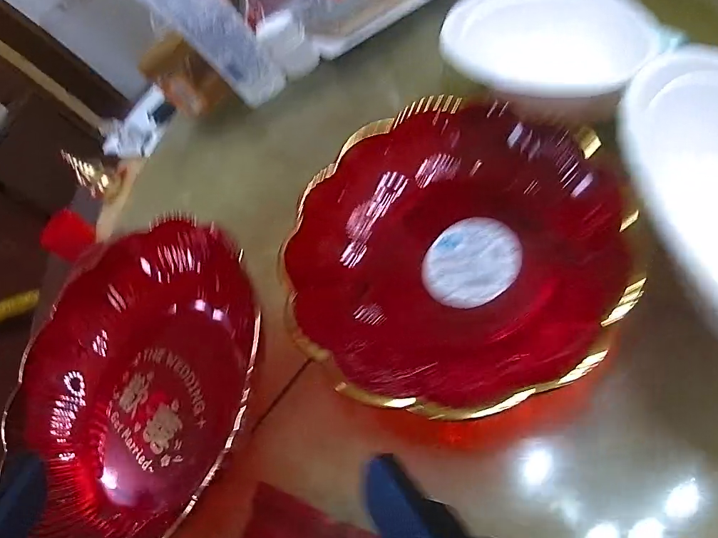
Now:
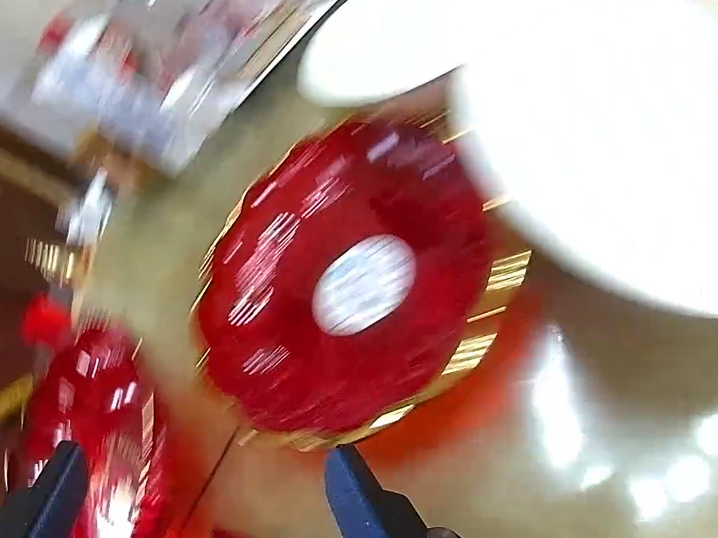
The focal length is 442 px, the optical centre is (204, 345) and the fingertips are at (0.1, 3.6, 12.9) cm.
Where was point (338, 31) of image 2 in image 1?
[473, 14]
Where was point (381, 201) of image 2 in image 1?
[504, 186]
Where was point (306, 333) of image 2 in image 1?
[402, 298]
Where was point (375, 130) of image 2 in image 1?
[510, 116]
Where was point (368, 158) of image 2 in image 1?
[508, 141]
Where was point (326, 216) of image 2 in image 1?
[441, 186]
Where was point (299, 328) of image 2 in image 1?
[395, 291]
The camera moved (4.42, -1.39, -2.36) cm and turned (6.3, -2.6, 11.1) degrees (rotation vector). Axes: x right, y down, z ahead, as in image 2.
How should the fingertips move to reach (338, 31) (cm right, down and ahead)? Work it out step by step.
Same point in image 1: (473, 14)
Lens distortion: too large to triangulate
Depth ~ 19.4 cm
Right of the camera ~ 7.5 cm
Down from the camera ~ -17.7 cm
Offset = (right, down, depth) - fingertips = (7.5, -17.7, 19.4) - (0.1, 3.6, 12.9) = (7.4, -21.3, 6.5) cm
Between the fingers? no
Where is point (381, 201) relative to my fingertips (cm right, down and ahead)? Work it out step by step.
Same point in image 1: (504, 186)
Lens distortion: too large to triangulate
Depth ~ 17.7 cm
Right of the camera ~ 7.8 cm
Down from the camera ~ -6.4 cm
Offset = (right, down, depth) - fingertips = (7.8, -6.4, 17.7) - (0.1, 3.6, 12.9) = (7.7, -10.0, 4.8) cm
Between the fingers? no
